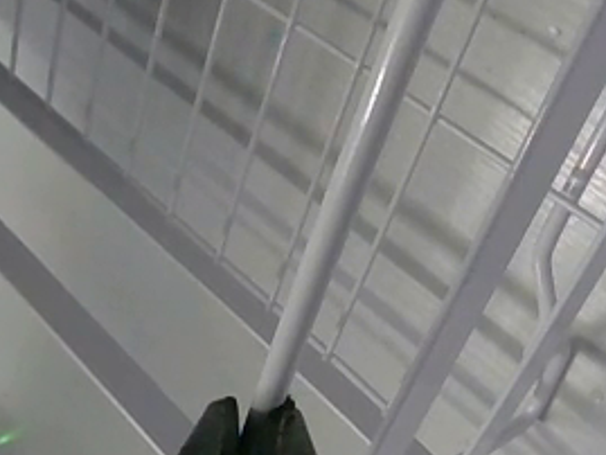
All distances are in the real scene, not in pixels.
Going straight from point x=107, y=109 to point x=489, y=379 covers 0.212 metres.
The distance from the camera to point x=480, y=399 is 0.284 metres.
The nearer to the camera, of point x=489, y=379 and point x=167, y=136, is point x=489, y=379.
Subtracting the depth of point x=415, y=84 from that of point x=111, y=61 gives 0.106 metres.
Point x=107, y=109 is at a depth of 0.396 metres.
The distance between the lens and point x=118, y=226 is 0.408 metres.
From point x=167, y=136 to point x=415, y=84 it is 0.128 metres.
